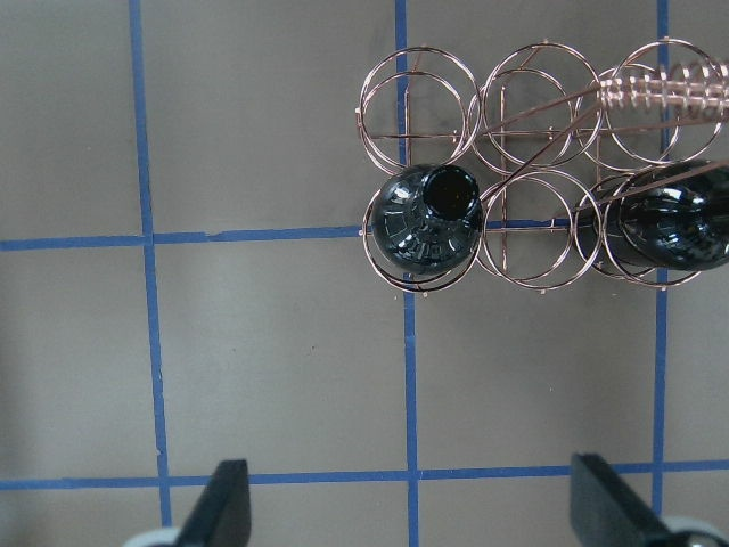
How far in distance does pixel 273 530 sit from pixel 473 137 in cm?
41.7

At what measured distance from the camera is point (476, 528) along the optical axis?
518 millimetres

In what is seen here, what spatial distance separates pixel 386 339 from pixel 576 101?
0.917 feet

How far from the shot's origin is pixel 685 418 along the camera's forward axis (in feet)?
1.661

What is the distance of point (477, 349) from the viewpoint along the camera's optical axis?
1.649ft

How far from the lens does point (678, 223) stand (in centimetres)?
32.5

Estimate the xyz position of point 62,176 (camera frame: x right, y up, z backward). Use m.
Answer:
(-0.290, 0.088, -0.492)

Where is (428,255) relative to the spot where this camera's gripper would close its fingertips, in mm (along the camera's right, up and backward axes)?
(25, 69, -165)

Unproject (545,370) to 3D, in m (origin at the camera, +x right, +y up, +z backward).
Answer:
(0.166, -0.096, -0.503)

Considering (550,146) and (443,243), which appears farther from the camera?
(550,146)

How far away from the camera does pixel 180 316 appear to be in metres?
0.502

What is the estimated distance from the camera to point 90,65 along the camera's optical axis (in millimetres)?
482

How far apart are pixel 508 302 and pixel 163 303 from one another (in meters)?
0.328

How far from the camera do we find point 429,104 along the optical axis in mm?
483

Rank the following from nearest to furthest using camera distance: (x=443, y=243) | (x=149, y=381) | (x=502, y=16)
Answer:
1. (x=443, y=243)
2. (x=502, y=16)
3. (x=149, y=381)

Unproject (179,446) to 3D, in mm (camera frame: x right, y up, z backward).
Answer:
(-187, -172, -514)

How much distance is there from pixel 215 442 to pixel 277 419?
0.065 metres

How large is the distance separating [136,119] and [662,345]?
0.538m

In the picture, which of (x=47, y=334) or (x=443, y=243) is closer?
(x=443, y=243)

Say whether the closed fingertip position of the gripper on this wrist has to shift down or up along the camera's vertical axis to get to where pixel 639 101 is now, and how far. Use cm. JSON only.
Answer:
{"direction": "up", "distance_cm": 11.7}

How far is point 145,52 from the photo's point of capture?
1.578 ft

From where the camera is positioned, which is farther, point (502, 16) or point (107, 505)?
point (107, 505)

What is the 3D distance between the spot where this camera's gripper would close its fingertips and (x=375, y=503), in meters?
0.395

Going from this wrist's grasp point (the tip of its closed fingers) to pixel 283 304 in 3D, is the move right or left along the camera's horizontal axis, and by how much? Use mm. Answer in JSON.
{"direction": "left", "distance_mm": 95}

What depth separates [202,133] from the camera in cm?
48.7

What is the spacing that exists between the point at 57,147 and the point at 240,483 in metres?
0.470

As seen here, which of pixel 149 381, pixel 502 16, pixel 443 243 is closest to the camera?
pixel 443 243
